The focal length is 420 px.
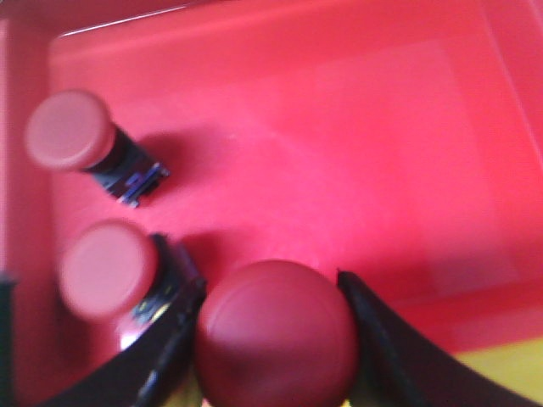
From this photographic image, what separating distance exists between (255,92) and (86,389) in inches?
8.67

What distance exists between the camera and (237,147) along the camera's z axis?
0.835 feet

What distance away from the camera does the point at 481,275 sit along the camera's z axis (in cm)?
22.2

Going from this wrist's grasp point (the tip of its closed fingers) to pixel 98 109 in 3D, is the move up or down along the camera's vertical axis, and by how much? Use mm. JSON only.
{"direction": "up", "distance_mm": 69}

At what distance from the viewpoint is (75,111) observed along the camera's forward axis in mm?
188

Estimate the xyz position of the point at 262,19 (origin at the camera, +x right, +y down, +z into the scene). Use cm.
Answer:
(-0.4, -11.4, 27.6)

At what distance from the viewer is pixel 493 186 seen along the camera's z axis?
0.767 feet

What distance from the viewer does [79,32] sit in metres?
0.29

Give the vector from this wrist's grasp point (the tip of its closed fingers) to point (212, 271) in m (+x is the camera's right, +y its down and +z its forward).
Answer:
(-0.035, 0.012, 0.119)

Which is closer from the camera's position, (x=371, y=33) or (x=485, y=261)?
(x=485, y=261)

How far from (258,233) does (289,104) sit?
8.2 cm

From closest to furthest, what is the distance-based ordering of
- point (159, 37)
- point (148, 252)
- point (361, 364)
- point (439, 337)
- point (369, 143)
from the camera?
1. point (361, 364)
2. point (148, 252)
3. point (439, 337)
4. point (369, 143)
5. point (159, 37)

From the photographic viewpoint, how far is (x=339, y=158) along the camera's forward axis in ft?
0.81

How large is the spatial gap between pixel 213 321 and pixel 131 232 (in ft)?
0.31

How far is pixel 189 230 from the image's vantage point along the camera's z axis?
24.3 centimetres

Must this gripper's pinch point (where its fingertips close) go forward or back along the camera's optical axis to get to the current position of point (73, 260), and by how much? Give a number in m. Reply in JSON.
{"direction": "forward", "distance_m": 0.052}

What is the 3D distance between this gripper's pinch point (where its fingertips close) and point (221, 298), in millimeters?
31

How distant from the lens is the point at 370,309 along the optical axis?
0.286ft

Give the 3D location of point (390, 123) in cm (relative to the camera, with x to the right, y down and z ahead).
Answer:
(7.3, -4.2, 24.9)

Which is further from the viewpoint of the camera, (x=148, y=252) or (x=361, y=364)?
(x=148, y=252)

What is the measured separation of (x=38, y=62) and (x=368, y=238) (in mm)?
237

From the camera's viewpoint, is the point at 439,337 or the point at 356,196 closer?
the point at 439,337

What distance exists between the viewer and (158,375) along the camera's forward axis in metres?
0.07

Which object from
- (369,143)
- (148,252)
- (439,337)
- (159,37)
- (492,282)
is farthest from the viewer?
(159,37)

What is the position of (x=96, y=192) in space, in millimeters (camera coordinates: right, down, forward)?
(-105, -1, 256)

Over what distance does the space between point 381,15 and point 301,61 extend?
5.9 cm

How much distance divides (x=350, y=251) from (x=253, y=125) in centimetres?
9.5
